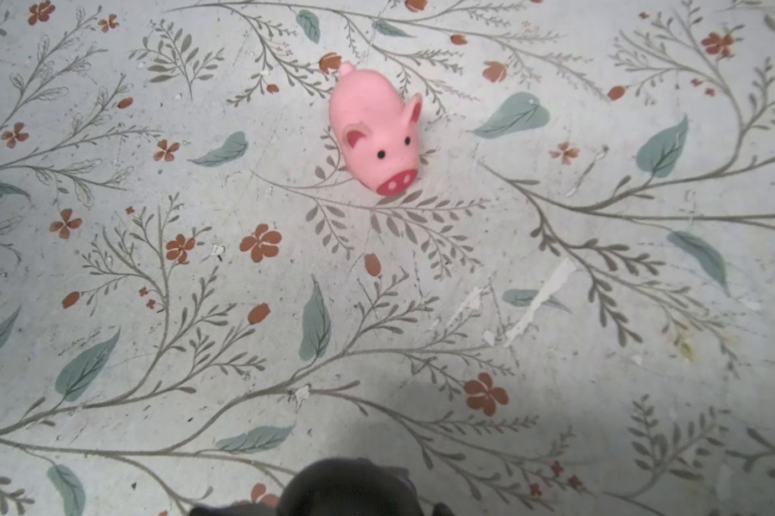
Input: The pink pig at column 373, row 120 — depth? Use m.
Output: 0.138
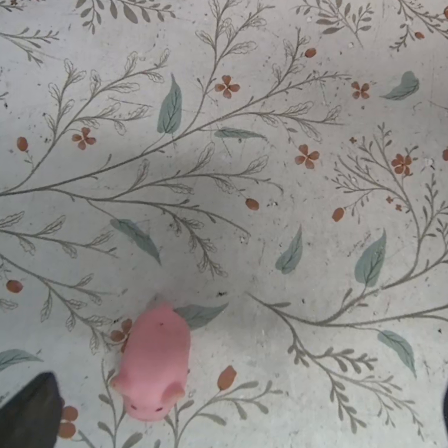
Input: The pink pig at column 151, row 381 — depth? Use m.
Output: 0.174
